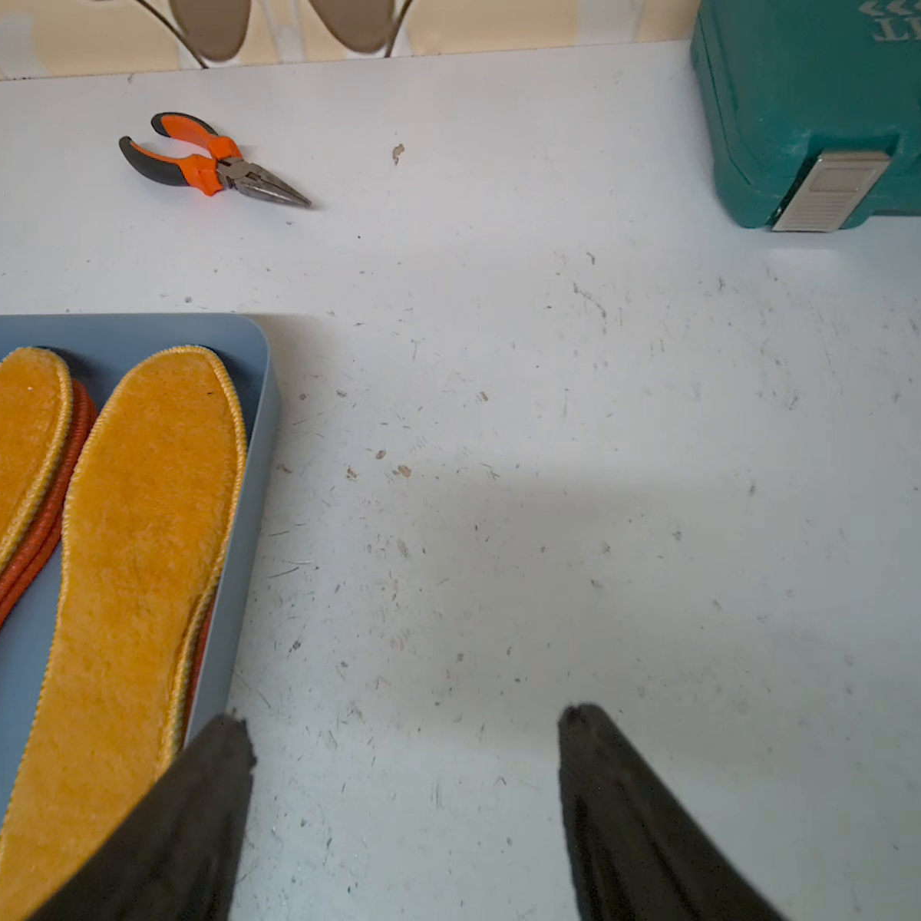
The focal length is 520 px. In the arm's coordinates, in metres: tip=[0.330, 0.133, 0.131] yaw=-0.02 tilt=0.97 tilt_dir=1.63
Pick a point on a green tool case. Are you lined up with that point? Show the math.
Green tool case: at (877, 107)
Spot straight below the gripper: (429, 752)
Error right in the picture ≈ 0.229 m
Error up in the picture ≈ 0.263 m
Picture right, in the arm's axes = (cos(yaw), sin(yaw)) = (cos(-0.02), sin(-0.02)) = (1.000, -0.020)
Picture up, in the arm's axes = (-sin(yaw), cos(yaw)) = (0.020, 1.000)
Move = error right * picture right + error up * picture up = 0.229 * (1.000, -0.020) + 0.263 * (0.020, 1.000) = (0.234, 0.258) m
New position = tip + move = (0.330, 0.133) + (0.234, 0.258) = (0.564, 0.391) m
Distance to move = sqrt(0.234^2 + 0.258^2) = 0.348 m
Lined up (within 0.02 m)? 0.348 >= 0.02, so no
